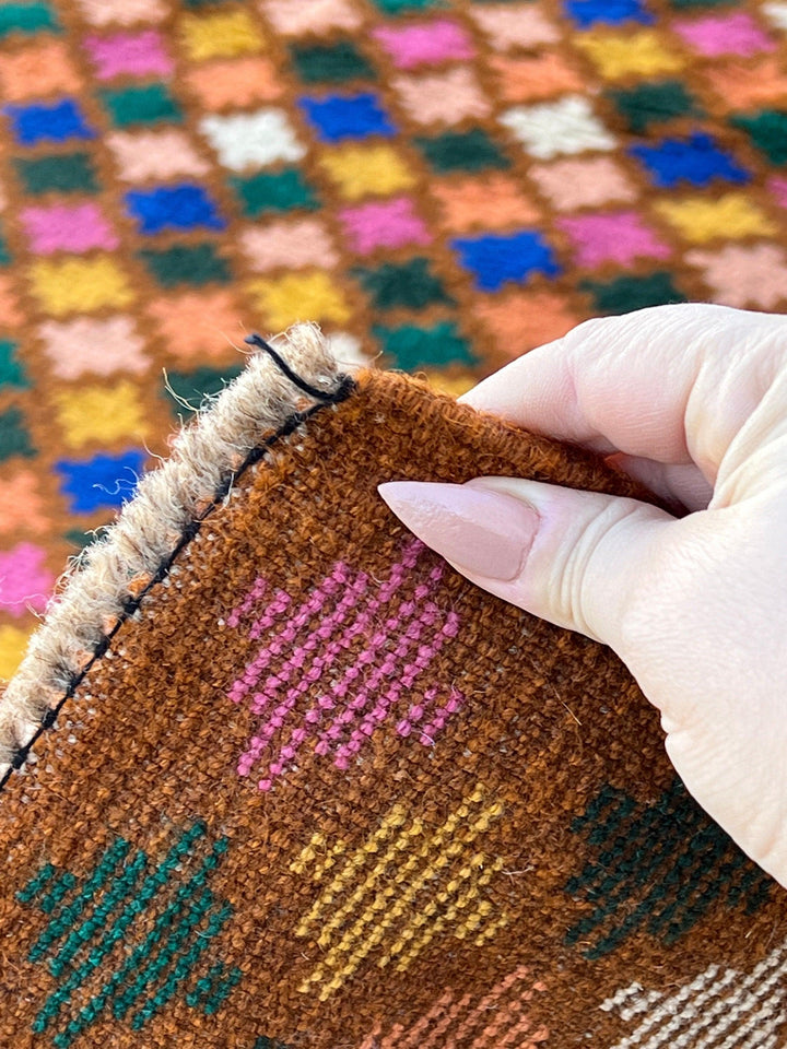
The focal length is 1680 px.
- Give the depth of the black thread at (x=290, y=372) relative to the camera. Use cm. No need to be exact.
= 26
